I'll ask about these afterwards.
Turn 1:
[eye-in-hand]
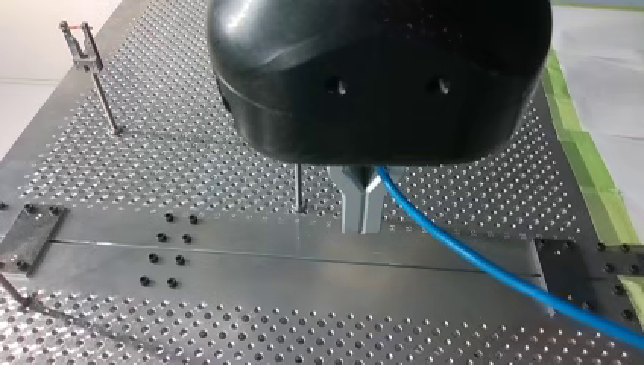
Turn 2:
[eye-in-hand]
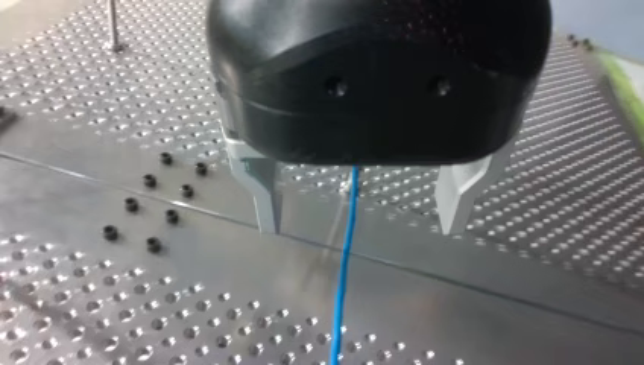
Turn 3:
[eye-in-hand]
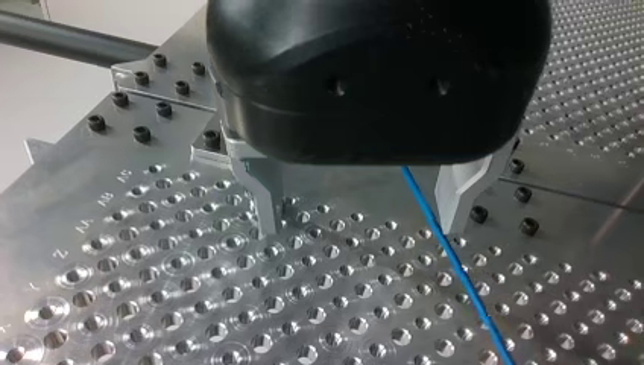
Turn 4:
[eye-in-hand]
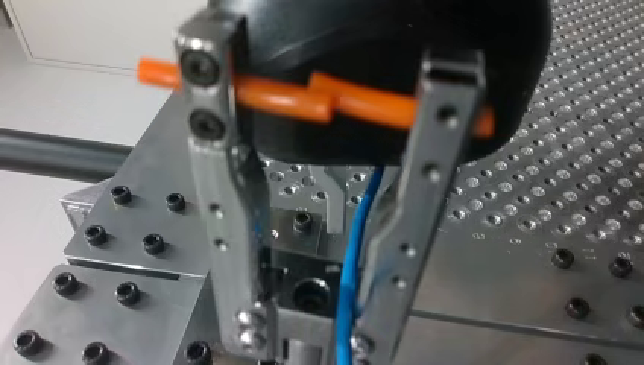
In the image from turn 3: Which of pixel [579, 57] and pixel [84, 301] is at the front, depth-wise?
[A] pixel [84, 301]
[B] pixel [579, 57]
[A] pixel [84, 301]
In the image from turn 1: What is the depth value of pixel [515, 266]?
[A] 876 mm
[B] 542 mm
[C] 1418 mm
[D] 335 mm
[B] 542 mm
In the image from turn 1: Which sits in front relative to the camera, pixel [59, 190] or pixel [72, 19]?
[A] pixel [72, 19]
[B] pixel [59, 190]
[B] pixel [59, 190]
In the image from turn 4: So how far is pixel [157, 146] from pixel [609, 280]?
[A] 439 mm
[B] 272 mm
[B] 272 mm
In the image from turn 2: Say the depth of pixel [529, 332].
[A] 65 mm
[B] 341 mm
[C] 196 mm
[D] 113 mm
[B] 341 mm
